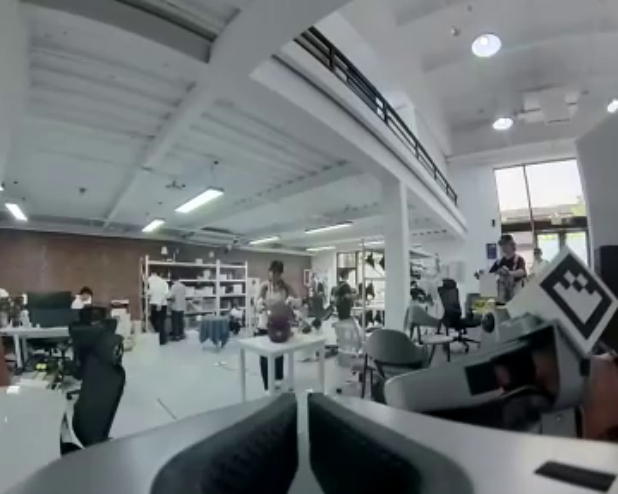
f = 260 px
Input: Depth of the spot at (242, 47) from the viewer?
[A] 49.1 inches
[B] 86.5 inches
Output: A
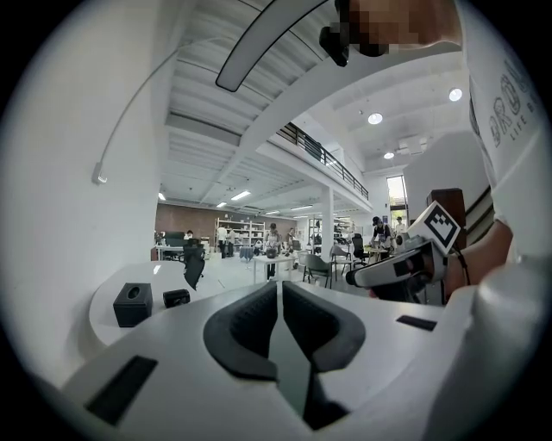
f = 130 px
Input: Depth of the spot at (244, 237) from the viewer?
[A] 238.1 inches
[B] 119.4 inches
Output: A
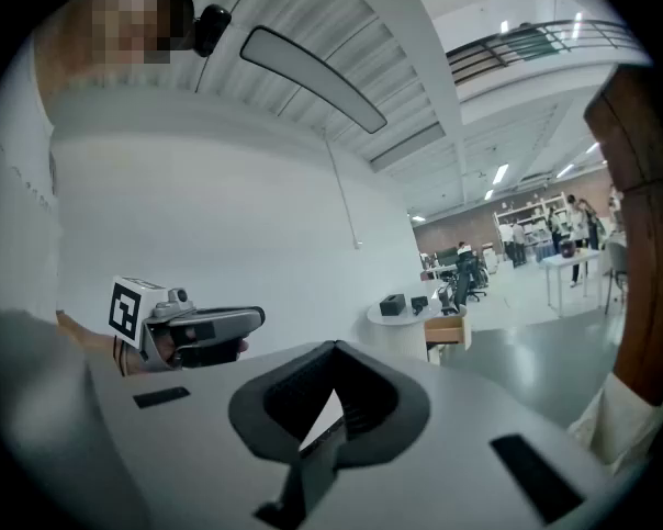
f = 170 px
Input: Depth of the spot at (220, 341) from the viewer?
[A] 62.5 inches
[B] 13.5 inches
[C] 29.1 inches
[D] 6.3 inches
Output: D
